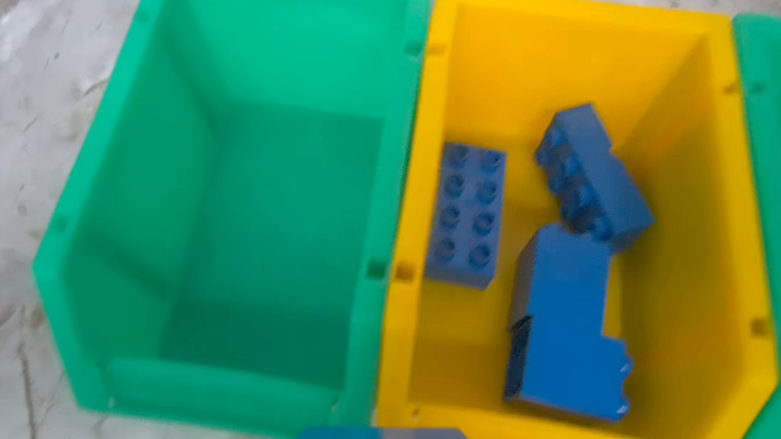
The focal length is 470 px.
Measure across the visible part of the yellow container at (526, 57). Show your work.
Physical size: about 12.1 cm
Edges: (401, 219), (765, 276)
Size in pixels = sqrt((765 - 401)^2 + (276 - 219)^2) = 368 px
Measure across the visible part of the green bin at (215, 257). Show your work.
Physical size: about 11.9 cm
Edges: (73, 169), (397, 215)
Size in pixels = sqrt((397 - 73)^2 + (215 - 169)^2) = 327 px
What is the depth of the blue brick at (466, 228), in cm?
21.6
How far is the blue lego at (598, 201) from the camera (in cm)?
21.3
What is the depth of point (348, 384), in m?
0.167
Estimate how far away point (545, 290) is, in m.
0.199
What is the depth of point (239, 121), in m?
0.266
